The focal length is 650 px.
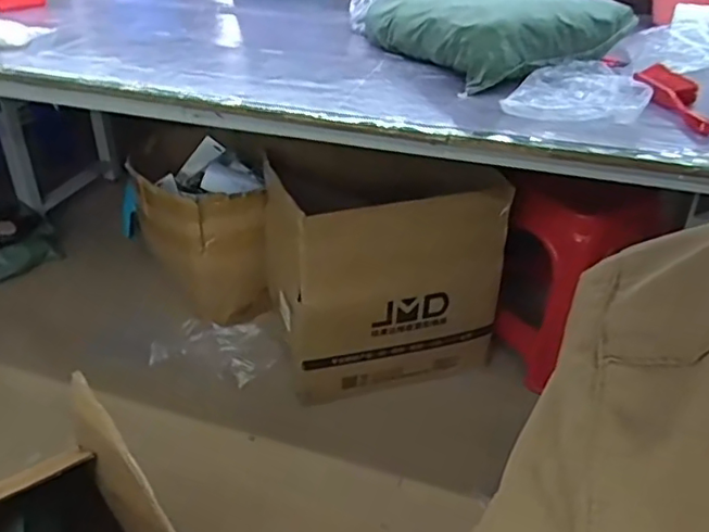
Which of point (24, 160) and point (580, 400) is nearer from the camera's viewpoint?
point (580, 400)

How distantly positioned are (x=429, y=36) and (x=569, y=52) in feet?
0.888

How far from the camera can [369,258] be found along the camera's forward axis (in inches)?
52.63

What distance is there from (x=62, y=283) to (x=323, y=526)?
1118 millimetres

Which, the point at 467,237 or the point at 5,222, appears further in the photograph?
the point at 5,222

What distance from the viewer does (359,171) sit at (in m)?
1.556

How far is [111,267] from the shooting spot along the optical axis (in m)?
2.016

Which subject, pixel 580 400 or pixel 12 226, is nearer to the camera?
pixel 580 400

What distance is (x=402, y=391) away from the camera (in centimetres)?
156.7

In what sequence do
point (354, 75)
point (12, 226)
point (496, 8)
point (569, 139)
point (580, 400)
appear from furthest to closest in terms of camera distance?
point (12, 226) > point (354, 75) > point (496, 8) > point (569, 139) > point (580, 400)

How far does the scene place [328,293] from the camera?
4.500 feet

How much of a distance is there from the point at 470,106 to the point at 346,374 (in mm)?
670

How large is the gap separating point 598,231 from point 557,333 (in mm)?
267

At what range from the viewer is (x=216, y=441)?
141.1 cm

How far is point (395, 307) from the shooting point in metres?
1.422

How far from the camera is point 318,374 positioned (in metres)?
1.483

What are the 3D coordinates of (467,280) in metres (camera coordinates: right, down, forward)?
(0.248, 0.032, 1.434)

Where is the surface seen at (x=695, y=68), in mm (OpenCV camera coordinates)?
(639, -370, 1235)

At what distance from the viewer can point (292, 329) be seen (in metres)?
1.418

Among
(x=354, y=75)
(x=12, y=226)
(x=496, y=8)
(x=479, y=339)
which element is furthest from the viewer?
(x=12, y=226)

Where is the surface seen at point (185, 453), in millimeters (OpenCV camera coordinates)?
(-366, 405, 1391)

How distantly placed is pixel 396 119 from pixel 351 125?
0.272 ft

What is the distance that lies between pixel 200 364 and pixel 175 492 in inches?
12.48
